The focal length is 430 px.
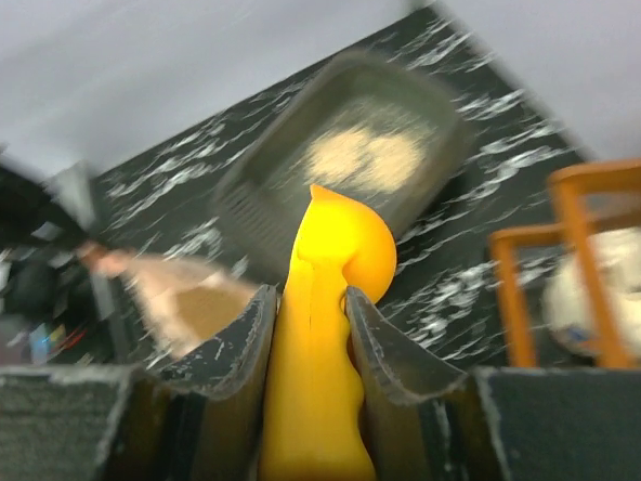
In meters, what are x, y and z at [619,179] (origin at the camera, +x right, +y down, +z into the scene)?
(0.298, -0.061, 0.418)

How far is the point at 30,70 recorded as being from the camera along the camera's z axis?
0.642 metres

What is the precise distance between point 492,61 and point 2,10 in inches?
28.88

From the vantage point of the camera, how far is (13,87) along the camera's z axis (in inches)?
25.60

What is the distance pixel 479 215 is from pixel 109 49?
622mm

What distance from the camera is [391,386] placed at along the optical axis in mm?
72

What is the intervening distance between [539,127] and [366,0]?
1.302ft

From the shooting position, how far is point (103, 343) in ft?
2.068

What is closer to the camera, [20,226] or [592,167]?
[20,226]

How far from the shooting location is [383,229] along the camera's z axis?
18.5cm

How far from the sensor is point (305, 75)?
79.0 centimetres

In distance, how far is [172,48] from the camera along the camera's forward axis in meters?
0.704

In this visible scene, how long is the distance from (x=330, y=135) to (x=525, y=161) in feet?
0.987

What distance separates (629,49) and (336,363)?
1.787ft

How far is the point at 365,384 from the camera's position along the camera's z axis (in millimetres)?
91

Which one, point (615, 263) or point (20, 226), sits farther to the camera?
point (615, 263)

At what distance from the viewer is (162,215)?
722mm

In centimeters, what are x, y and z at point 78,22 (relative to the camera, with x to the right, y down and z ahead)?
(-35.6, -32.1, 61.6)

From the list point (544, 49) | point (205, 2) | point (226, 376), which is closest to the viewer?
point (226, 376)

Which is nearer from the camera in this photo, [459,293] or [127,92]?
[459,293]

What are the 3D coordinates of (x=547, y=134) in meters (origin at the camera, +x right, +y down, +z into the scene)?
(0.340, -0.158, 0.633)

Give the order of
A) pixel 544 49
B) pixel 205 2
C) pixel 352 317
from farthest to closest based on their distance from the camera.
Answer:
pixel 205 2
pixel 544 49
pixel 352 317

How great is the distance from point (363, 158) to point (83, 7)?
462 millimetres
